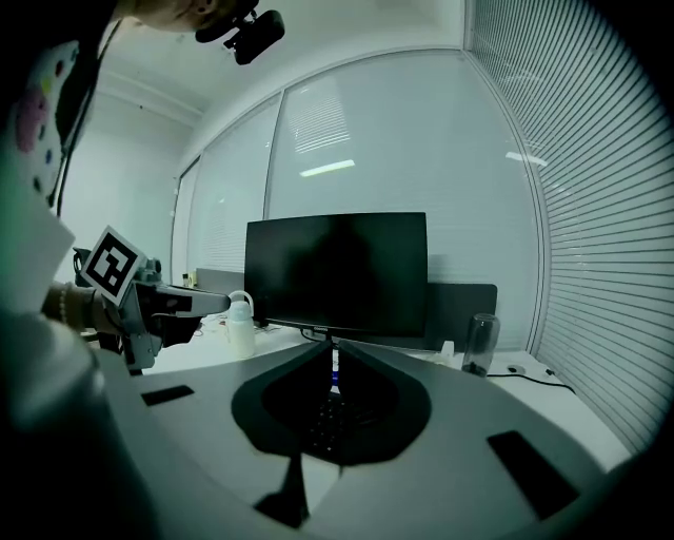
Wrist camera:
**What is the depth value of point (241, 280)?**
32.1 in

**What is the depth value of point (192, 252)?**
51.4 in

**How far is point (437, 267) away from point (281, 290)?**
21.6 in

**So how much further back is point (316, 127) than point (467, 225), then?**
9.6 in

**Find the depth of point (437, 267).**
20.3 in

